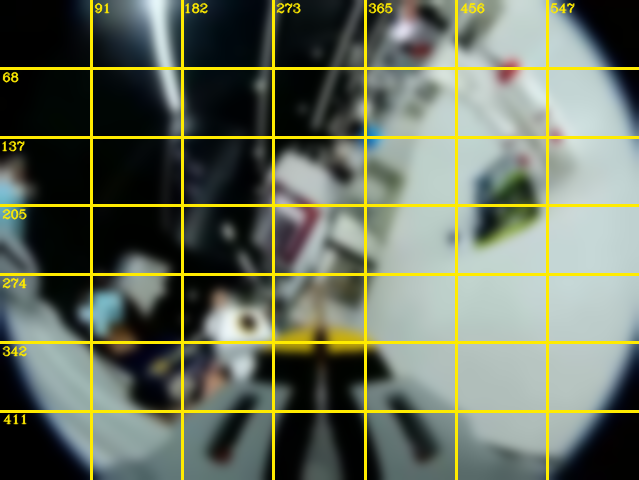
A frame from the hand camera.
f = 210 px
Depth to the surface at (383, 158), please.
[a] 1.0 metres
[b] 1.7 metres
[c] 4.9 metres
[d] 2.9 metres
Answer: d
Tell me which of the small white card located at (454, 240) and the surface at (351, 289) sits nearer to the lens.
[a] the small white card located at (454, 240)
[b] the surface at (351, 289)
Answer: a
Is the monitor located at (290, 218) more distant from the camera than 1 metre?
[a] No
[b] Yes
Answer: a
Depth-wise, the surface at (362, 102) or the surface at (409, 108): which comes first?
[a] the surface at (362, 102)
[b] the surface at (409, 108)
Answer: b
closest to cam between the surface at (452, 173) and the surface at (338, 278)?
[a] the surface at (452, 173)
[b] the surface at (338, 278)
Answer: a
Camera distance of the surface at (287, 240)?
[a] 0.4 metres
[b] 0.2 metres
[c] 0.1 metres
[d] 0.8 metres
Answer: d
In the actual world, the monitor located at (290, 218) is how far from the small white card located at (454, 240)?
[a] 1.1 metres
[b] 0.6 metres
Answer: b
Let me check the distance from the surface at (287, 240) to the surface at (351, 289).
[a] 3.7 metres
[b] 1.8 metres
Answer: b
